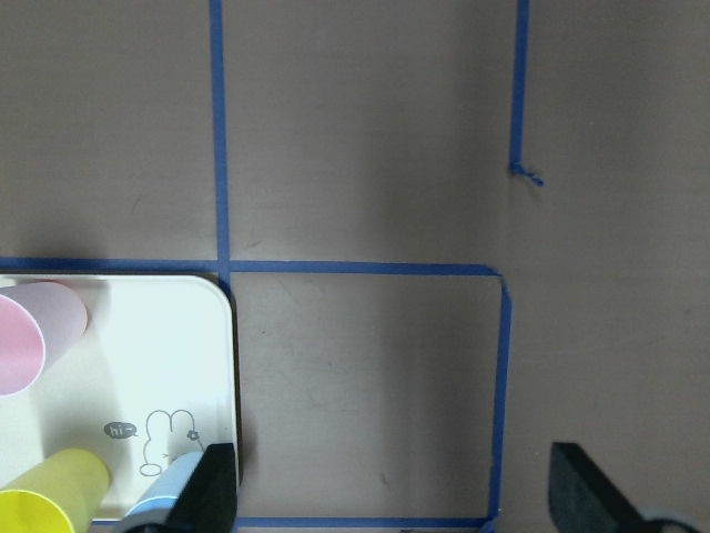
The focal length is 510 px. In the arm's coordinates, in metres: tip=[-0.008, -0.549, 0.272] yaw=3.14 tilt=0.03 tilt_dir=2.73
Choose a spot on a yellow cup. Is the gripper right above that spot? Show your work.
Yellow cup: pixel (56, 499)
Going straight down, the gripper lands at: (366, 295)
Offset right in the picture ≈ -0.230 m
Offset up in the picture ≈ -0.129 m
Picture right, in the arm's axes = (cos(yaw), sin(yaw)) = (cos(3.14), sin(3.14)) = (-1.000, 0.002)
Picture up, in the arm's axes = (-sin(yaw), cos(yaw)) = (-0.002, -1.000)
Move = offset right × picture right + offset up × picture up = -0.230 × (-1.000, 0.002) + (-0.129) × (-0.002, -1.000) = (0.230, 0.129) m
Goal = tip + move = (-0.008, -0.549) + (0.230, 0.129) = (0.222, -0.420) m
Distance to move = √(0.230² + 0.129²) = 0.264 m
Lined up (within 0.02 m)? 0.264 ≥ 0.02, so no
